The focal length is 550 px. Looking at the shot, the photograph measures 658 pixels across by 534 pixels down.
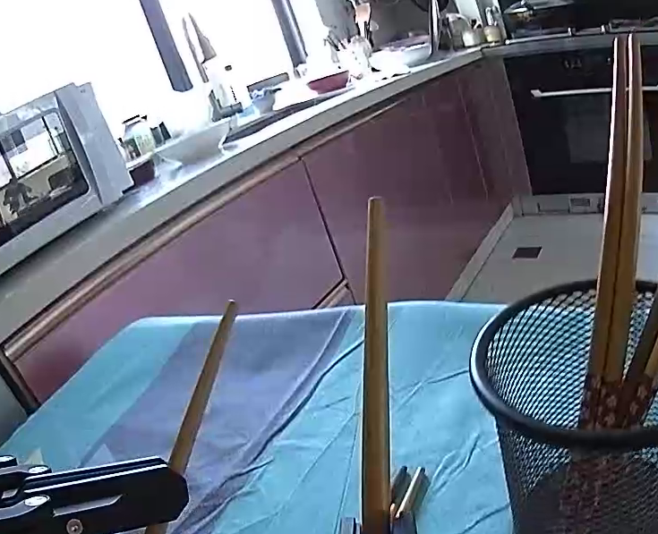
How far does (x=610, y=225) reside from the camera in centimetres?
17.6

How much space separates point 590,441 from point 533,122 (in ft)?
7.267

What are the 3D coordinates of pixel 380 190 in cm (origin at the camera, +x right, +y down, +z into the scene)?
(12.6, -19.5, 138.6)

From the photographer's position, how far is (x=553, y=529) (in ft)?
0.488

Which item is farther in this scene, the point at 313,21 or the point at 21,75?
the point at 313,21

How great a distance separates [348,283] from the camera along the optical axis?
1.232 metres

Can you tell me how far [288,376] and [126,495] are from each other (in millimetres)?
227

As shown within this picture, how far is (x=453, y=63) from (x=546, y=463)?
1.905m

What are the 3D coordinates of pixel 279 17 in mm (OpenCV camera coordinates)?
(-223, -1093, 2203)

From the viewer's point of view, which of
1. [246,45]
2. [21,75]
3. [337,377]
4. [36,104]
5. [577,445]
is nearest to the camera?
[577,445]

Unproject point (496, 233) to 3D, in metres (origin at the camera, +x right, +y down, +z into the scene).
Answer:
(0.664, -0.153, 2.147)

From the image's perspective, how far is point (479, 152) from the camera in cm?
207.3

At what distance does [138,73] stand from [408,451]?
1.650 meters

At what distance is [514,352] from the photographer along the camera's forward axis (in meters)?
0.179

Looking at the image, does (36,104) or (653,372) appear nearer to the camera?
(653,372)

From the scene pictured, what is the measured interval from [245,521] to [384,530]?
176mm

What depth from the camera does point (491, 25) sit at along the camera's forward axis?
2.314 meters

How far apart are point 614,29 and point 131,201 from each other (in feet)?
6.157

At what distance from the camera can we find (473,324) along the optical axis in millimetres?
339

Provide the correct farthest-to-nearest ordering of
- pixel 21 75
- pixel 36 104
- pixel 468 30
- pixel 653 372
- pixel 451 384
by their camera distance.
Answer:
pixel 468 30
pixel 21 75
pixel 36 104
pixel 451 384
pixel 653 372

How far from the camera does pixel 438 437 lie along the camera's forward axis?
0.873 feet

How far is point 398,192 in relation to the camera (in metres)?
1.482

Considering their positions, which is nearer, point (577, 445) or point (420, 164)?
point (577, 445)
